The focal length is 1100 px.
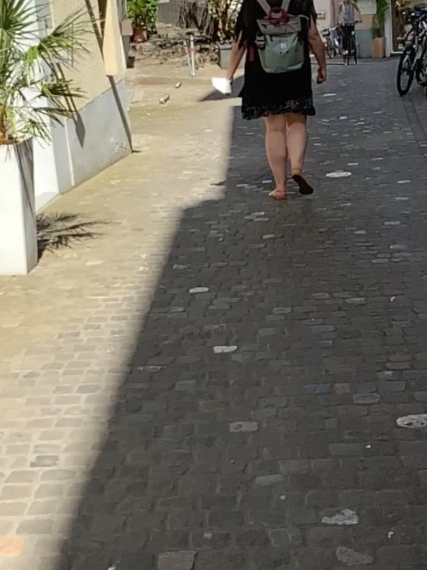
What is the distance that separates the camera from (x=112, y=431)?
3605mm

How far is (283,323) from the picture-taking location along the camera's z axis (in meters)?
4.65

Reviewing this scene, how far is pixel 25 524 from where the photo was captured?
3.02 metres

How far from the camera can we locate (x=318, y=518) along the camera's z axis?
295 centimetres

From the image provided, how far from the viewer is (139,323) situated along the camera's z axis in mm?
4749
